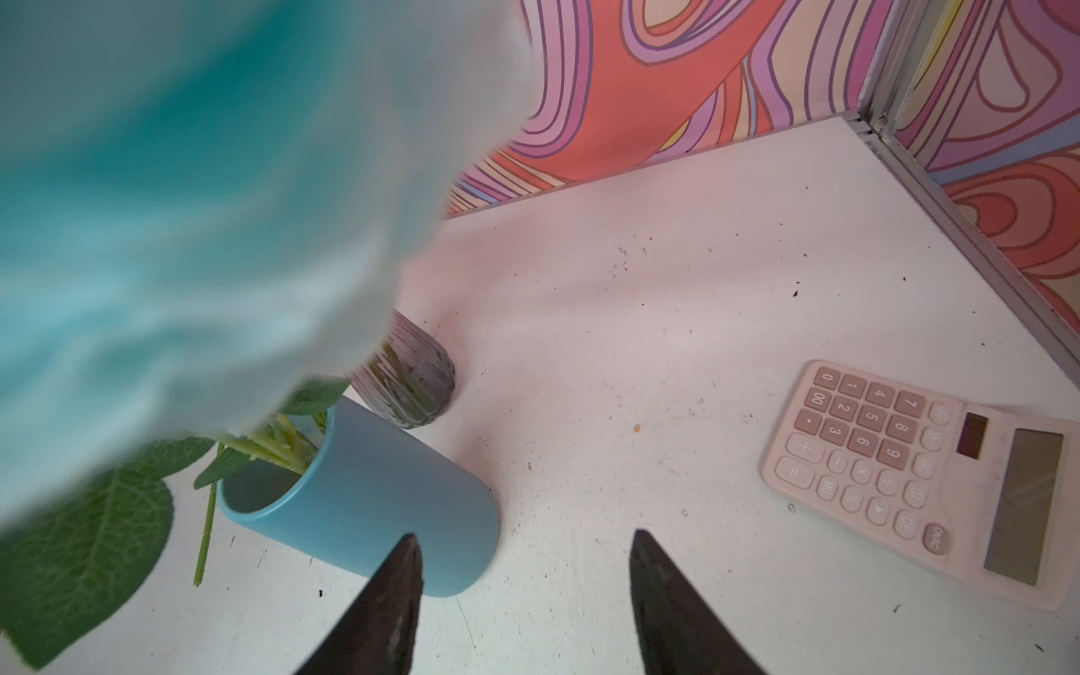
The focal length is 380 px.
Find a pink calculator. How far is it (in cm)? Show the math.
Location: (950, 476)
Opposite edges: (905, 555), (964, 401)
Size in the image = √((964 - 905)² + (555 - 401)²) = 165 px
Actual size ≈ 11.9 cm
Depth = focal length × actual size / size in the image = 380 × 11.9 / 165 = 27.4 cm
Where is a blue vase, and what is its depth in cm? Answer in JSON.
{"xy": [380, 488], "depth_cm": 21.7}
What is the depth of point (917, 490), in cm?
25.7
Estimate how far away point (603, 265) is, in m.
0.491
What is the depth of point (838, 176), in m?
0.452
